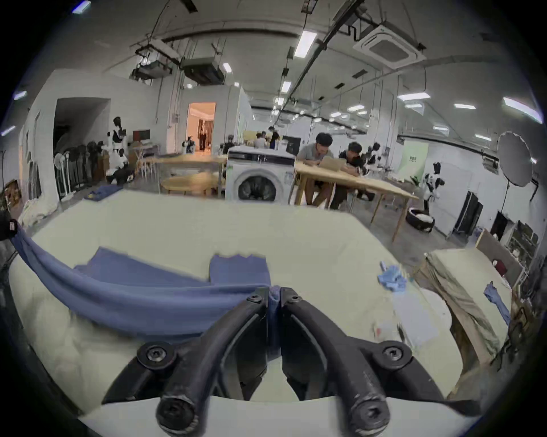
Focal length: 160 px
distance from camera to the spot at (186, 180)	171 centimetres
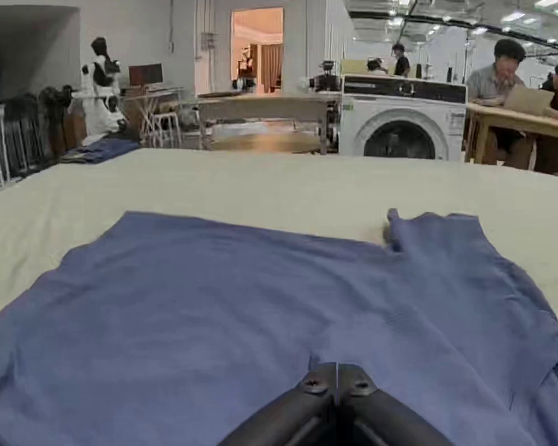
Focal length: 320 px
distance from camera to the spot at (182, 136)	478 centimetres
